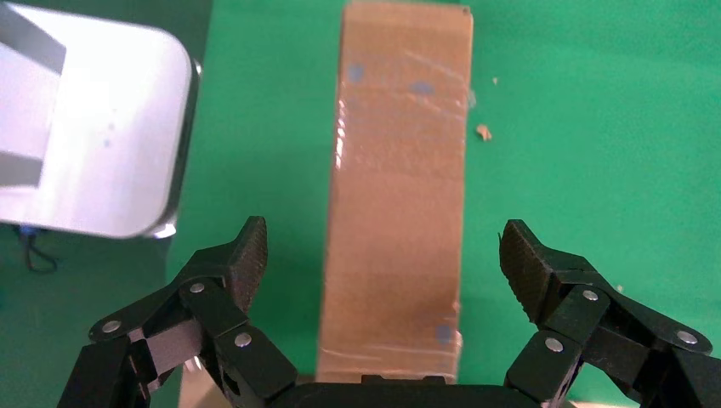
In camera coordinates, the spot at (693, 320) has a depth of 39.3 cm.
